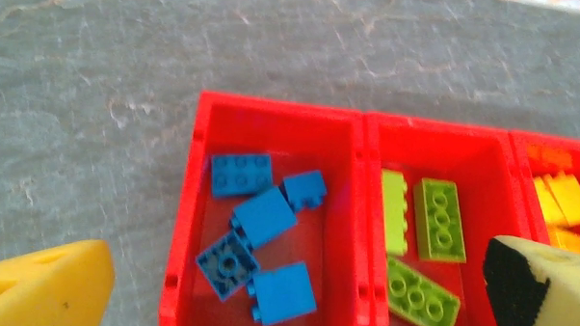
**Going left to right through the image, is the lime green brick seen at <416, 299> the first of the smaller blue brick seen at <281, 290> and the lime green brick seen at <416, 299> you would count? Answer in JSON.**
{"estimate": "no"}

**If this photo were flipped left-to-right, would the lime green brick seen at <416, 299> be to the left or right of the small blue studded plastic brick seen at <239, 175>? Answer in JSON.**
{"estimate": "left"}

